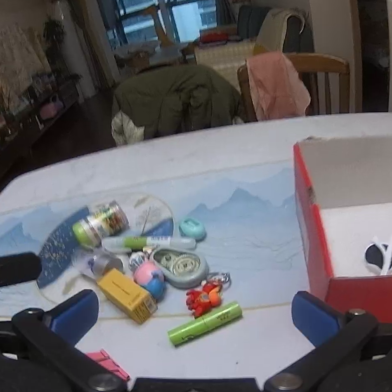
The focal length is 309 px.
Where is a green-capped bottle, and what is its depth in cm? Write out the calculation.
Pixel: (101, 224)
Edges: (92, 213), (107, 236)
Size in pixels = sqrt((107 - 92)^2 + (236 - 213)^2) = 27 px
True size: about 4.1 cm
Depth = focal length * true size / size in pixels = 309 * 4.1 / 27 = 46.9 cm
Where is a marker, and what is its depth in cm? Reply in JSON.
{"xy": [148, 243], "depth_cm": 41.5}
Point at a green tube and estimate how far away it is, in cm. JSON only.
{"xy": [205, 323], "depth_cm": 30.5}
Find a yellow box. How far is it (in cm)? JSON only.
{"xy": [127, 295], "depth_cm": 33.4}
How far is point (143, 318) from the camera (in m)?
0.34
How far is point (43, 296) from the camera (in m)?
0.40
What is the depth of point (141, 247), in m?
0.42
